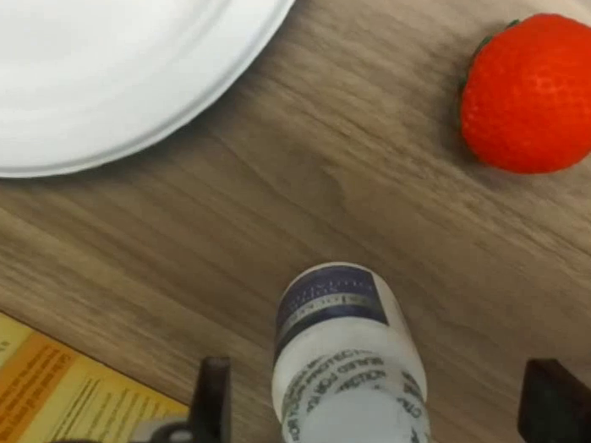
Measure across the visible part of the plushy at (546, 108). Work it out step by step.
True span ≈ 4.3 cm
Edges: (501, 32), (578, 162)
Span in the image = √((578 - 501)² + (162 - 32)²) = 151 px
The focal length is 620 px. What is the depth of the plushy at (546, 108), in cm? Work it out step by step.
Distance from the camera = focal length · true span / span in the image = 620 · 4.3 / 151 = 17.7 cm
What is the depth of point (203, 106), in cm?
19.7
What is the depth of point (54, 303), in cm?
24.8
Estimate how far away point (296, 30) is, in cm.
20.6
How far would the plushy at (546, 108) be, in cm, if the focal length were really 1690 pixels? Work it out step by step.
Distance from the camera = focal length · true span / span in the image = 1690 · 4.3 / 151 = 48.1 cm
